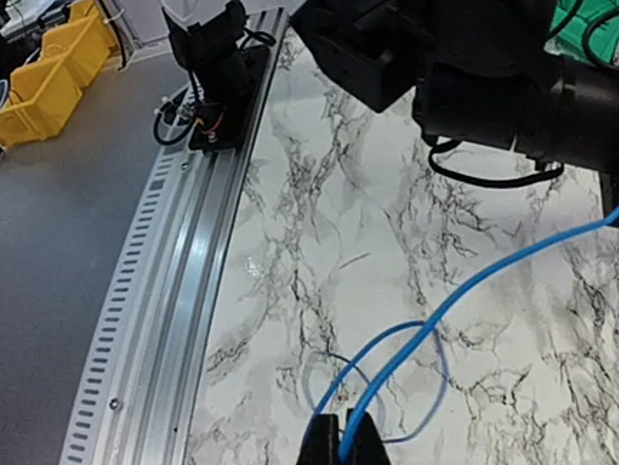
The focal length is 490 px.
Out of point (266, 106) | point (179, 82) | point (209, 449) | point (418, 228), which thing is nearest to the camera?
point (209, 449)

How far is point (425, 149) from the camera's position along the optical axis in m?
0.464

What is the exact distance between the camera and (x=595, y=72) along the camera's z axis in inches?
8.14

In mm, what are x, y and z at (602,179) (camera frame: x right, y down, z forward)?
(160, -26, 235)

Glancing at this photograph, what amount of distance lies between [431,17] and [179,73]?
56.9cm

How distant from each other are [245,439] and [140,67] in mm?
623

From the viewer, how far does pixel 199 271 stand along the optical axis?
0.453 metres

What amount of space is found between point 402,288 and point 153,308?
228 mm

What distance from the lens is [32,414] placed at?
407mm

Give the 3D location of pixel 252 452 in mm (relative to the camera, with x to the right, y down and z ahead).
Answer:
(-43, 161, 337)

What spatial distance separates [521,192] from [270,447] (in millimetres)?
291

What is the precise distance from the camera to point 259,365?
1.240 ft

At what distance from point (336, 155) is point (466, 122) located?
10.49 inches

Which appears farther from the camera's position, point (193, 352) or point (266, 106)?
point (266, 106)

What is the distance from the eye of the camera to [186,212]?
1.659 ft

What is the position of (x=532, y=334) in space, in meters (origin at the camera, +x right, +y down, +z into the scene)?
(0.159, 0.076, 0.327)

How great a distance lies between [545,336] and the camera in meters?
0.323

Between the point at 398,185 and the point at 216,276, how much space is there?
18.6 cm

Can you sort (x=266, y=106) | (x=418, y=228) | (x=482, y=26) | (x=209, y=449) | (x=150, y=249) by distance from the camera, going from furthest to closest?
(x=266, y=106)
(x=150, y=249)
(x=418, y=228)
(x=209, y=449)
(x=482, y=26)

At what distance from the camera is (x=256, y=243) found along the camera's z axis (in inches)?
17.81

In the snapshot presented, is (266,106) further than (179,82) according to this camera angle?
No

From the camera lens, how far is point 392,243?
0.410m

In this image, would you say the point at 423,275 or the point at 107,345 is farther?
the point at 107,345
